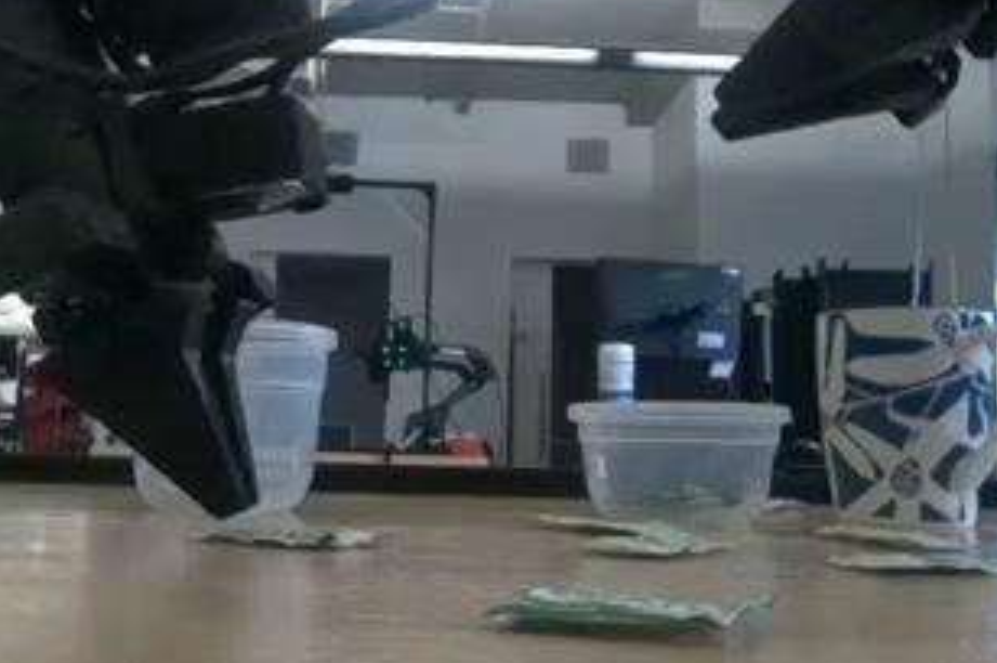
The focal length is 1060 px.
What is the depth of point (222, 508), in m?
0.358
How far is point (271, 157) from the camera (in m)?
0.349
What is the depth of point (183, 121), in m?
0.354
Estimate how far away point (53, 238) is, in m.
0.284
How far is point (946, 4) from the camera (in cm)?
31.7
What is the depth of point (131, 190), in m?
0.350
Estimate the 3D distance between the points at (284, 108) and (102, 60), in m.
0.079
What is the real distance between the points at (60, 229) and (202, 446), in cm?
9.9
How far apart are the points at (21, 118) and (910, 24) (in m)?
0.286
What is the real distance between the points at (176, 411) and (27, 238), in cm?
8.8
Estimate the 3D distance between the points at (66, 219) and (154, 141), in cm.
8.0
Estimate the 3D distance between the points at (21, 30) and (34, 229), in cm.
11.4
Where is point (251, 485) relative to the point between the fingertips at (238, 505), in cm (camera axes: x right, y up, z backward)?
0.4, 0.6, -0.6
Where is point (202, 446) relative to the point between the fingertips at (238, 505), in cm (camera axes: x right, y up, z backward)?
-1.0, 2.2, 1.4
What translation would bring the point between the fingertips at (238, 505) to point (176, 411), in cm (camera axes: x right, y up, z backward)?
-1.8, 3.4, 1.5
